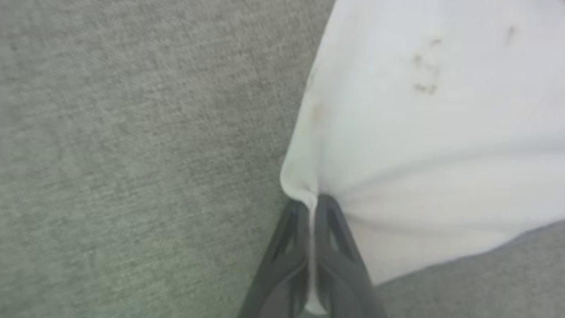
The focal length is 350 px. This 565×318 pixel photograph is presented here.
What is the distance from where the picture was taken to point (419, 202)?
90 mm

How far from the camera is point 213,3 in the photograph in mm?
91

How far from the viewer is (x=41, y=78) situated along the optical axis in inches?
3.56

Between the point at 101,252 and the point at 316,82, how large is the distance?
6.8 centimetres

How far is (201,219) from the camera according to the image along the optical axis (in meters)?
0.089

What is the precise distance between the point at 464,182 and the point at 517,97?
27mm

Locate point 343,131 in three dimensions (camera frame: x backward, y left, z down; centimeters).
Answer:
(-9.1, -1.6, -0.7)

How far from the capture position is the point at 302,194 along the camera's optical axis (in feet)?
0.295

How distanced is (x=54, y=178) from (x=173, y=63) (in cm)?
4.0

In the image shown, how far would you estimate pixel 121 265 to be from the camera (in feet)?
0.292

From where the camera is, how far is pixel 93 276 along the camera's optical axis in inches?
3.50

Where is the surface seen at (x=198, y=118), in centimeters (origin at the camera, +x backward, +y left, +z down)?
(-9.0, 2.0, -1.0)

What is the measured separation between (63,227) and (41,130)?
24 millimetres

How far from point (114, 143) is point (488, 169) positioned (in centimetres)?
9.6

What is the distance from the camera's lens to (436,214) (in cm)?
9.0

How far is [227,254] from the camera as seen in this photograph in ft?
0.293

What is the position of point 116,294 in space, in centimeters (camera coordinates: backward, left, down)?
(-8.9, 4.1, 3.3)
